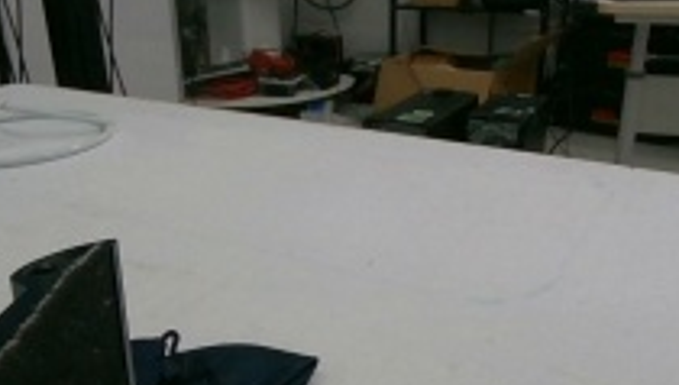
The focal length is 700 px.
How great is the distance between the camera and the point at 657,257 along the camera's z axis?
0.32 m

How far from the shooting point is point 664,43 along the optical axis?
2290 millimetres

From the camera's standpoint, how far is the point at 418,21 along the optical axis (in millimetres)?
3553

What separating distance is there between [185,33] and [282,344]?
296.2 centimetres

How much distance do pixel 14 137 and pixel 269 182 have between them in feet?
0.73

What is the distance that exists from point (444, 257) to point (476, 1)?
2.99 metres

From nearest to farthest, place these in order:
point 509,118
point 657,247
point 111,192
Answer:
point 657,247, point 111,192, point 509,118

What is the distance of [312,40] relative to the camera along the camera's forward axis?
349.6 centimetres

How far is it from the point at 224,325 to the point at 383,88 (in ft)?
9.09

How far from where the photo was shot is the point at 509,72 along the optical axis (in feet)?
8.79

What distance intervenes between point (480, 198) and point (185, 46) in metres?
2.83

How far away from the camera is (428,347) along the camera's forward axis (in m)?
0.25

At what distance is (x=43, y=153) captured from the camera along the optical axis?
480 millimetres

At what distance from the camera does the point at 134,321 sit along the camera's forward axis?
0.27 meters

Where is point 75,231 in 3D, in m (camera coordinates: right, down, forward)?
(-0.134, 0.020, 0.355)

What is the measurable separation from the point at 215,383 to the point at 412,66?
2.73 m

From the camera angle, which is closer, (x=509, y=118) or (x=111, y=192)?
(x=111, y=192)

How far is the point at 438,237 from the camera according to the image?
13.50 inches

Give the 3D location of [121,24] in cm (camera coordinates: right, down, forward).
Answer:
(-72.0, -55.1, 236.4)

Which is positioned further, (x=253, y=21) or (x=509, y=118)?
(x=253, y=21)

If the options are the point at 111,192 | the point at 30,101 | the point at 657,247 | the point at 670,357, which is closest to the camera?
the point at 670,357

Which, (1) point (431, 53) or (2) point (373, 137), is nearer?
(2) point (373, 137)

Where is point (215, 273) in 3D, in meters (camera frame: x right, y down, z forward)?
(-0.055, 0.036, 0.309)
